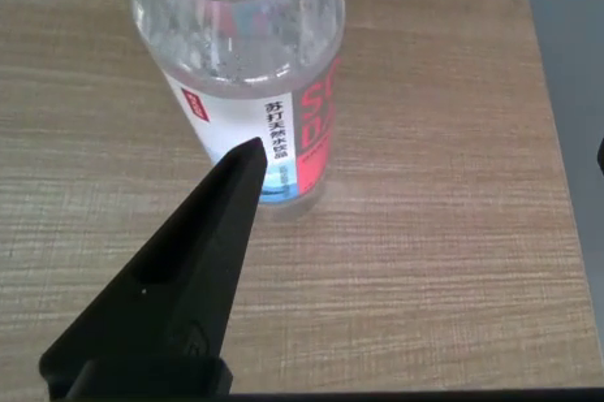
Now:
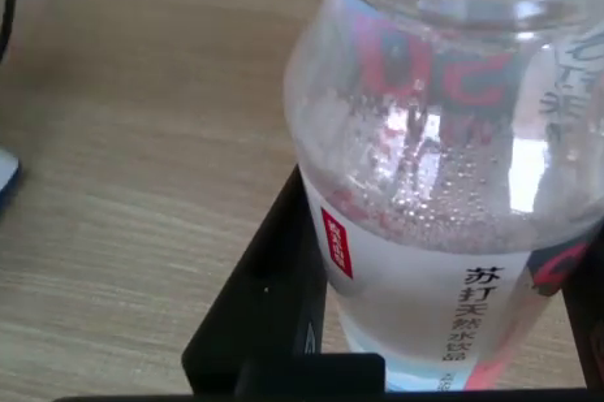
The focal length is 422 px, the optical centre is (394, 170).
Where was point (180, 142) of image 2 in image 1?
out of view
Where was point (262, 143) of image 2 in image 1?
out of view
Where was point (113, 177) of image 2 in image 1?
out of view
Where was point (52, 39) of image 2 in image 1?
out of view
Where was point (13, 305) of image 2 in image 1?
out of view
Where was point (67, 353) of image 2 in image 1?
out of view
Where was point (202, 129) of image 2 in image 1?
out of view
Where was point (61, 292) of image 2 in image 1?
out of view
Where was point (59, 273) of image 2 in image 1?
out of view
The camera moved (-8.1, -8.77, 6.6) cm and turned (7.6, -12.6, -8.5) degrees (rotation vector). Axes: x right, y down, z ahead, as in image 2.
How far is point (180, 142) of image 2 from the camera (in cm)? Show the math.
Match in image 1: out of view, so can't triangulate
Depth ~ 27.0 cm
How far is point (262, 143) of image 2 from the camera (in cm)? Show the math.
Match in image 1: out of view, so can't triangulate
Depth ~ 27.4 cm
